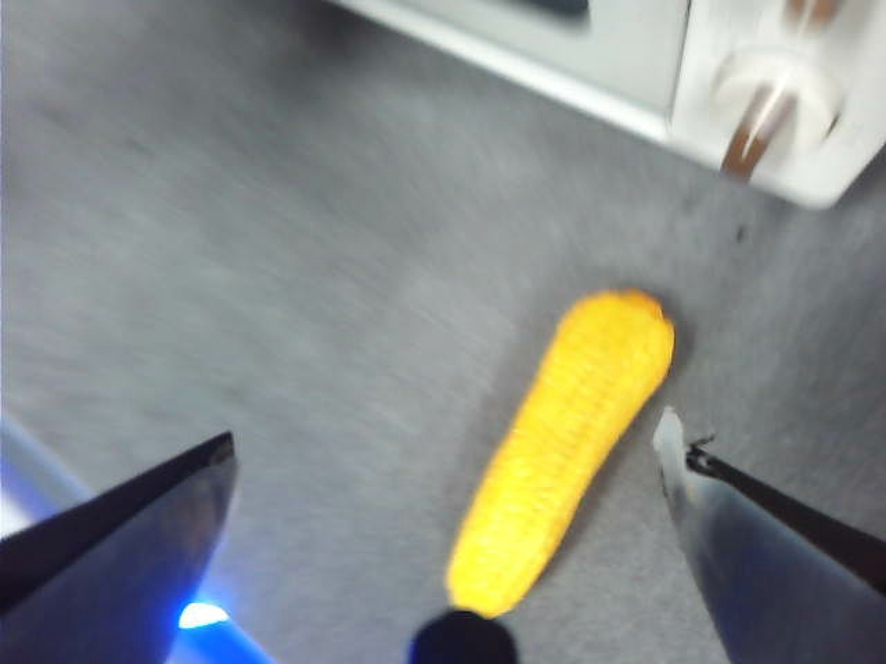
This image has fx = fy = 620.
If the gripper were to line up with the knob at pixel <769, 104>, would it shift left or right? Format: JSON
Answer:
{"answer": "right"}
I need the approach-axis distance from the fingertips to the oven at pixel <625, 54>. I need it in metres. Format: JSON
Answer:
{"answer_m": 0.115}
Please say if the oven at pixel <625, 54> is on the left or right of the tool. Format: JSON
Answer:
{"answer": "right"}
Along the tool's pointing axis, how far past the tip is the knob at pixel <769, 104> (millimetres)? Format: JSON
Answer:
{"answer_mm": 70}
